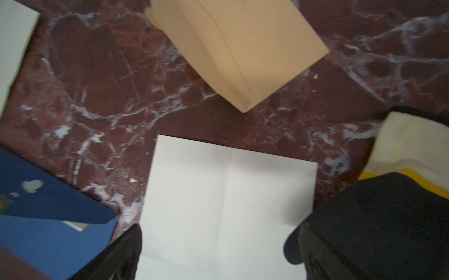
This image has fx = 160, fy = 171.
The image puts the blue envelope at a depth of 180 mm.
The left/right gap between the gripper fingers and the blue envelope measures 206 mm left.
Distance from the claw tips to the paper seen at (228, 199) is estimated at 85 mm.
